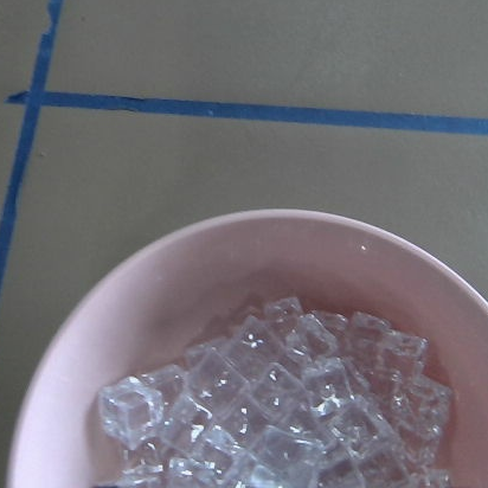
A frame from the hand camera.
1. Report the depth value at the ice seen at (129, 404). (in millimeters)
Roughly 258 mm from the viewpoint.
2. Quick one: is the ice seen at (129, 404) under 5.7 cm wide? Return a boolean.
true
